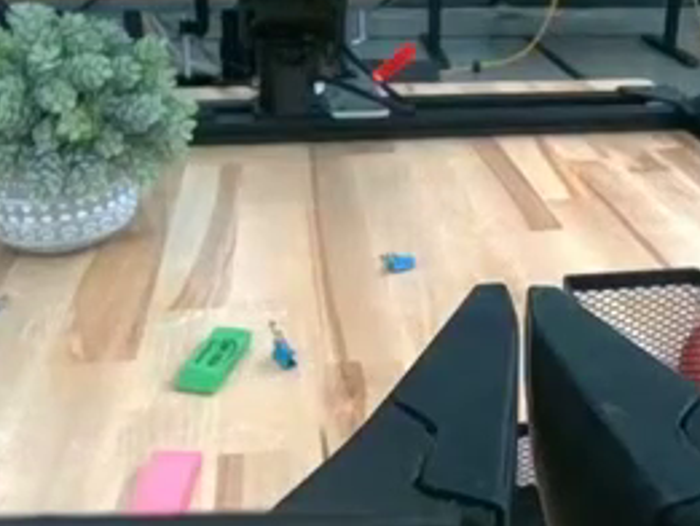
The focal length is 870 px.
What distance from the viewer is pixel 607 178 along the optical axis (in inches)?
26.47

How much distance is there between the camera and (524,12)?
480.7 cm

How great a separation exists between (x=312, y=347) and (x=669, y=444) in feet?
1.319

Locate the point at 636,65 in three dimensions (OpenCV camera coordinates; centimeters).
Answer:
(137.9, -94.3, 401.8)

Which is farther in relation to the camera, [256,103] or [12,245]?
[256,103]

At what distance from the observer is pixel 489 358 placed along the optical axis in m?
0.082

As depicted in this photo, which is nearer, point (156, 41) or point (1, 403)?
point (1, 403)

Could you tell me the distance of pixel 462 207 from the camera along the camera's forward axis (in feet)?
2.041

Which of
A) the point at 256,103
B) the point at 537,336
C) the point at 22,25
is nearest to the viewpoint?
the point at 537,336

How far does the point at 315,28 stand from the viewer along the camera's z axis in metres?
0.723

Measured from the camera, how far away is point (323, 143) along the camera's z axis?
752mm

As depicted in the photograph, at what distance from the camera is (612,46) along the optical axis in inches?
171.84

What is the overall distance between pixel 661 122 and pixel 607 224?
24.2 centimetres

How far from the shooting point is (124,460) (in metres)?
0.390

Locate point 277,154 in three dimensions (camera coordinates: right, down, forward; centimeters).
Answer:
(-5.8, -9.1, 73.3)

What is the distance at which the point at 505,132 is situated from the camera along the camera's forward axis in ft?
2.530

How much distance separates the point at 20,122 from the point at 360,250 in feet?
0.694

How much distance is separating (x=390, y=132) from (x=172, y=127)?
0.265 meters

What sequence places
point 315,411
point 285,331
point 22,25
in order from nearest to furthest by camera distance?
1. point 315,411
2. point 285,331
3. point 22,25

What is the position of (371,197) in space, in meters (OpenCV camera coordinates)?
(0.017, -0.049, 0.645)

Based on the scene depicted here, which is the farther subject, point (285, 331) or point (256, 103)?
point (256, 103)

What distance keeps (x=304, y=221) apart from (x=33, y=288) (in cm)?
17.4

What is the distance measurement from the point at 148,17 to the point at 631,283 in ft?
5.663
